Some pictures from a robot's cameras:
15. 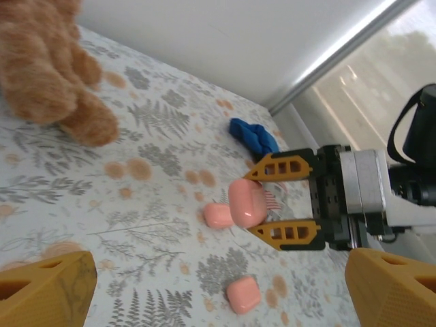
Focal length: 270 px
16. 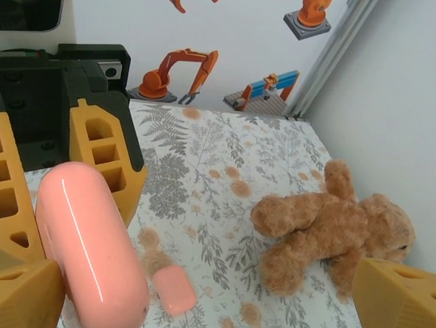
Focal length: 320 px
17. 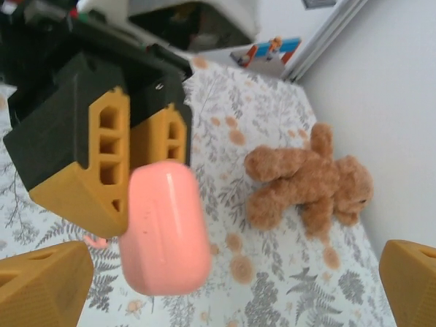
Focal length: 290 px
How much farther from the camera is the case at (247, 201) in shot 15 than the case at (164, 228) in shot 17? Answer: 112 mm
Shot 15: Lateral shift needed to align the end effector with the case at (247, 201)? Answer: right 24 mm
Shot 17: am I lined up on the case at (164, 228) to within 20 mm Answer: no
